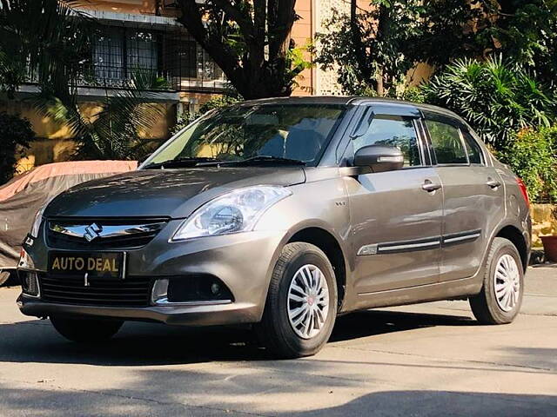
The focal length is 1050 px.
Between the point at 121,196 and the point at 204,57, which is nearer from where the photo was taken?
the point at 121,196

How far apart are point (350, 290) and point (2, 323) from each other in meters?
3.33

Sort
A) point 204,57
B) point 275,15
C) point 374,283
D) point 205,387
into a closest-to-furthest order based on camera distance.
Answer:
point 205,387, point 374,283, point 275,15, point 204,57

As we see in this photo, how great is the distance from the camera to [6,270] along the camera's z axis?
12805 millimetres

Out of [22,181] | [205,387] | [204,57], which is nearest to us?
[205,387]

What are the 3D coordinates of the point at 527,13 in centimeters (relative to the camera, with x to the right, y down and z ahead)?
(424, -332, 1780)

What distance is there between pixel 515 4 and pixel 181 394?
14.9 m

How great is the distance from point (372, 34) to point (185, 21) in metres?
5.71

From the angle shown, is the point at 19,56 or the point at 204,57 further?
the point at 204,57

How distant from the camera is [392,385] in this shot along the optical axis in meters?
5.73

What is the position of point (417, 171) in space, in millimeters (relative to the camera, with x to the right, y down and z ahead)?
(1022, -272, 7703)

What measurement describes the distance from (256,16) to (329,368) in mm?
10380

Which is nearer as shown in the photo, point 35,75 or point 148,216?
point 148,216

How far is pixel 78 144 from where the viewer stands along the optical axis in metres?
20.2

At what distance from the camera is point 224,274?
20.2 ft

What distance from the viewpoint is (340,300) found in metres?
6.98

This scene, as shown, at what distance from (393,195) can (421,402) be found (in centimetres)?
231

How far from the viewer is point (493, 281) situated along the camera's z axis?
8352mm

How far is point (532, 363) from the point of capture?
6.55m

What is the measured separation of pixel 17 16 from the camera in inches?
555

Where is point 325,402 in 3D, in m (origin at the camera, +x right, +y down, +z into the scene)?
(0.23, 0.98, 5.25)

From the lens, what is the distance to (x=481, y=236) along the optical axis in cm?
817

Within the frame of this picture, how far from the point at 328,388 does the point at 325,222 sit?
4.65ft
